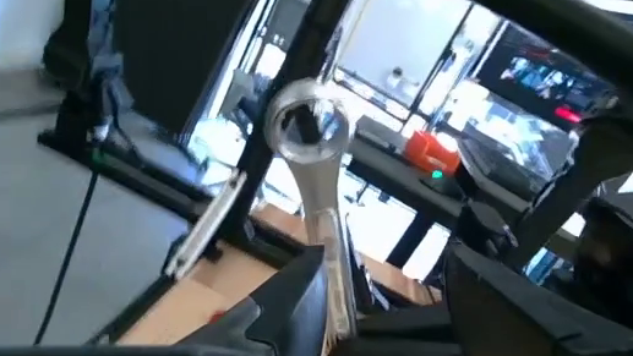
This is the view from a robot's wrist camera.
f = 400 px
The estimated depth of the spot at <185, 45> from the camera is 2.48 meters.
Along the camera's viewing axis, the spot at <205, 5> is 2.40 meters out.
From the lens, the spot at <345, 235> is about 0.13 meters away.
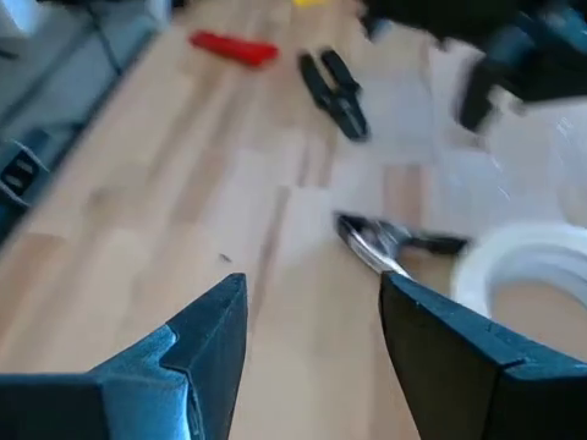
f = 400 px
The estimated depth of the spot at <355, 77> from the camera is 0.43 meters.
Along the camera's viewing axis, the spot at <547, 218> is 0.30 meters out.
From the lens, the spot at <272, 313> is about 0.27 meters away.
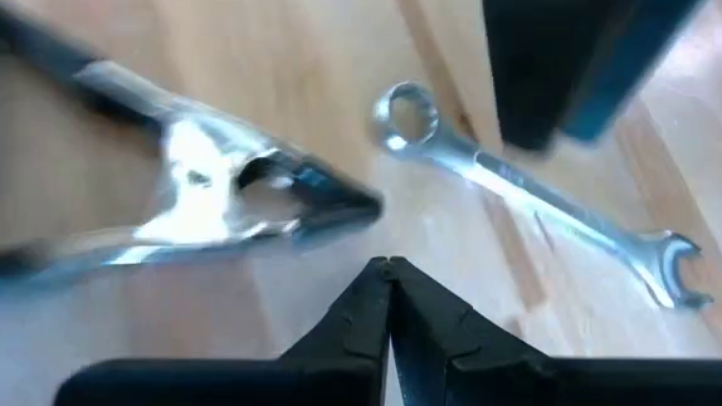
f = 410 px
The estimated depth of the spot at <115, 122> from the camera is 0.10 meters.
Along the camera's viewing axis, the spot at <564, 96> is 0.09 meters out.
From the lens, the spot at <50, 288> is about 0.09 meters away.
